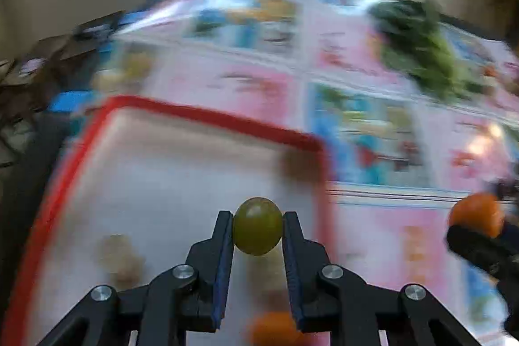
The width across the small green round fruit at (257, 226) works out to 0.8 inches.
From the camera's viewpoint, the closer of the small green round fruit at (257, 226) and the red-rimmed white tray at (216, 114) is the small green round fruit.
The orange fruit at (274, 333) has a depth from the camera of 4.8 inches.
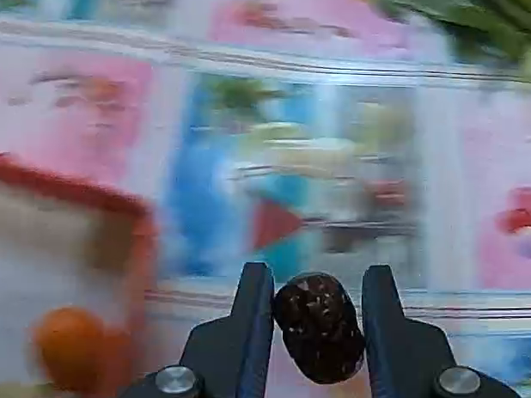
The width across the dark red date at (320, 328) works out to 0.6 inches.
The dark red date at (320, 328) has a depth from the camera of 4.1 inches.
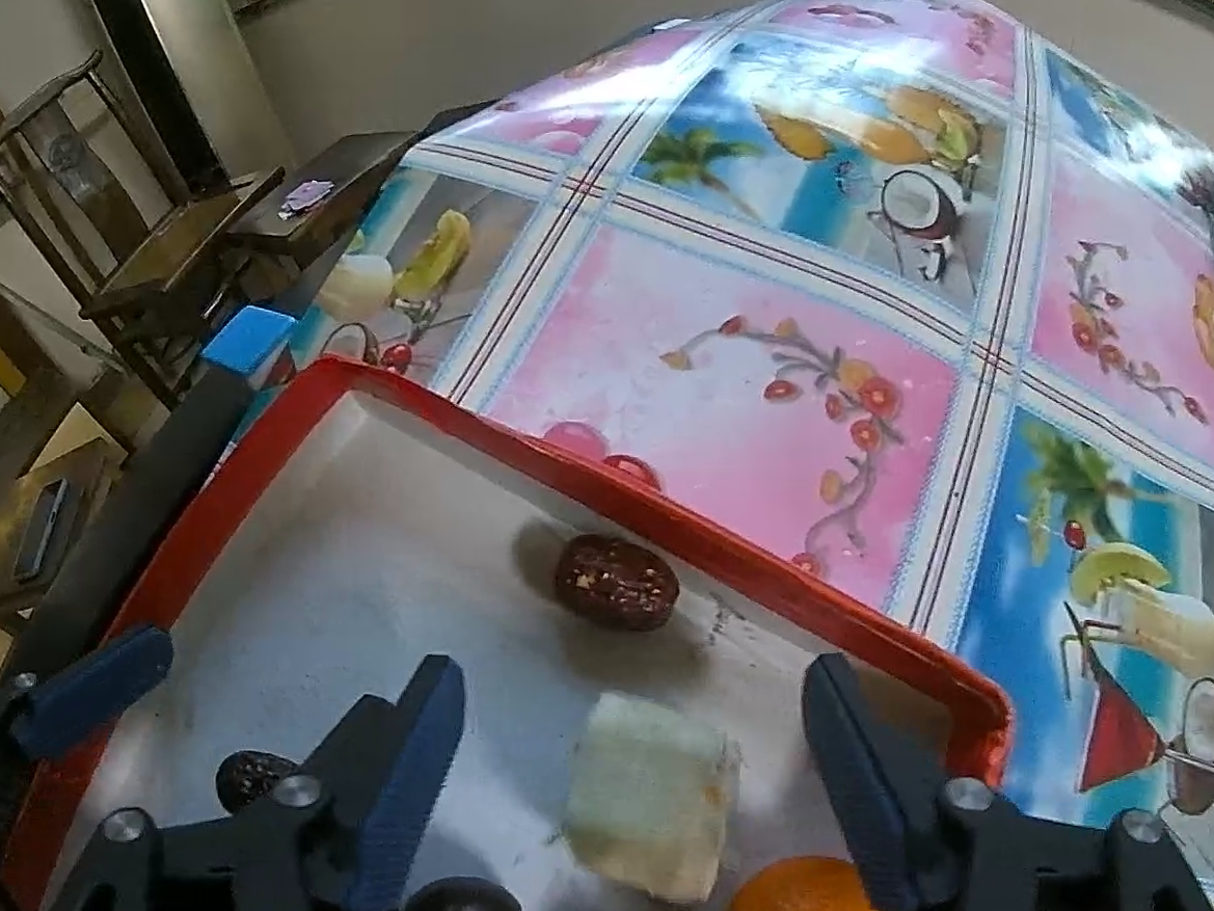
The width across the reddish-brown date at (615, 583) works out to 1.1 inches.
The pale cut chunk at (651, 799) has a depth from the camera of 3.8 inches.
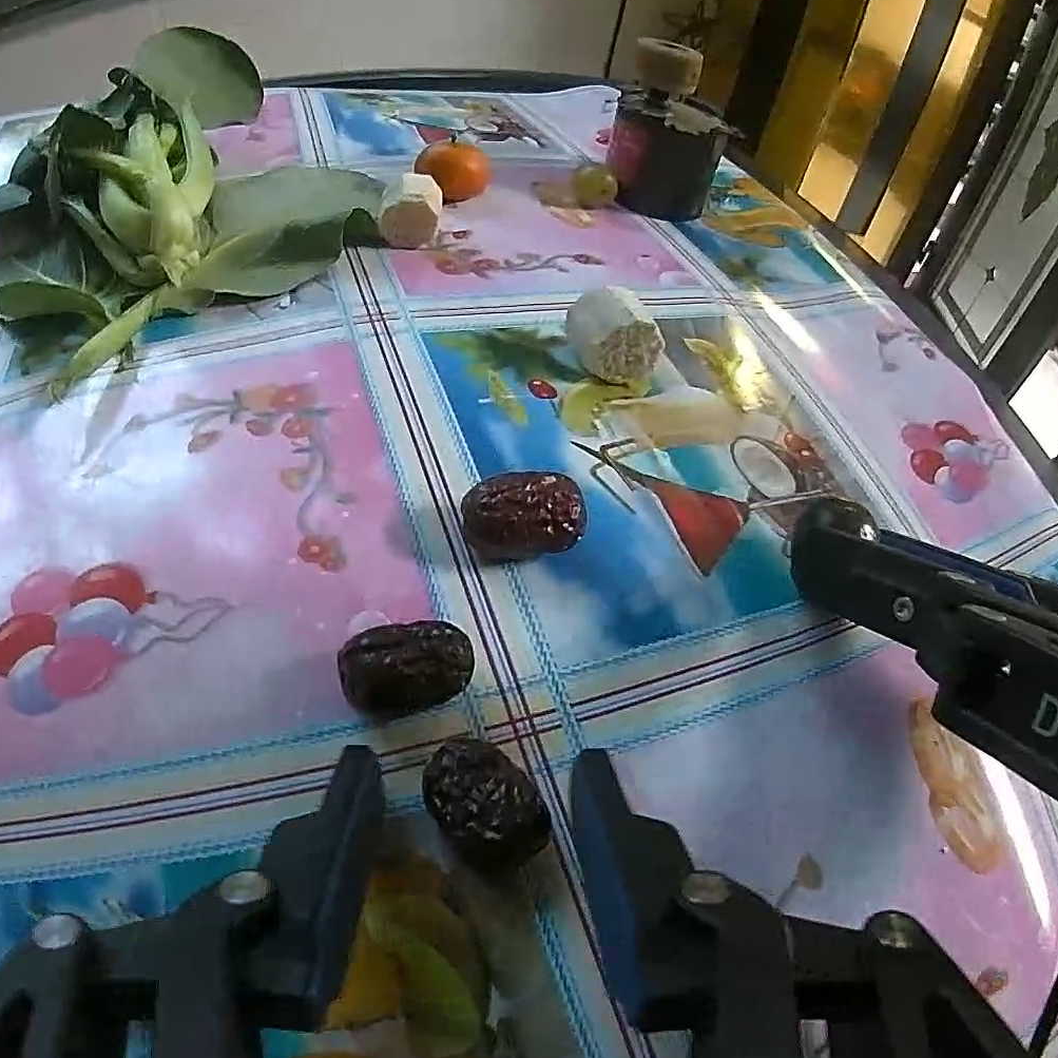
The dark pot at (664, 150) has a depth from the camera of 9.0 inches.
